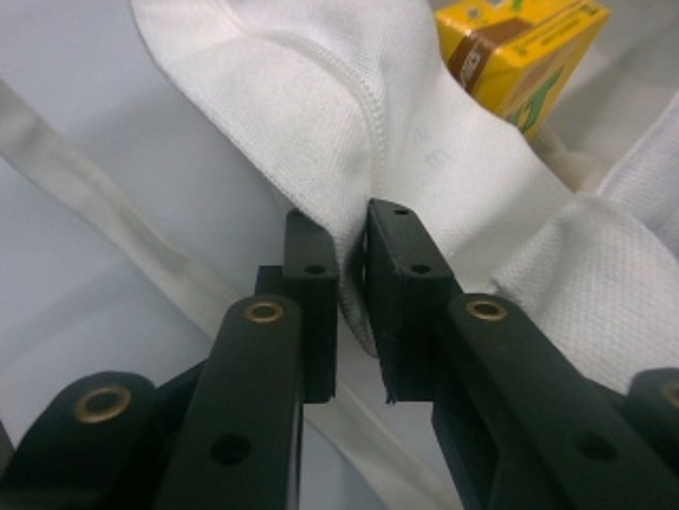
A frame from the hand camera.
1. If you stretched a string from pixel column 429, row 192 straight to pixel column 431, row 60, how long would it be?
About 4.2 centimeters.
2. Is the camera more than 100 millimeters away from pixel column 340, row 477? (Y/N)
Y.
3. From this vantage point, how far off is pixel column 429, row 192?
About 14.8 centimeters.
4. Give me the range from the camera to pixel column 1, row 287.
About 21.0 centimeters.
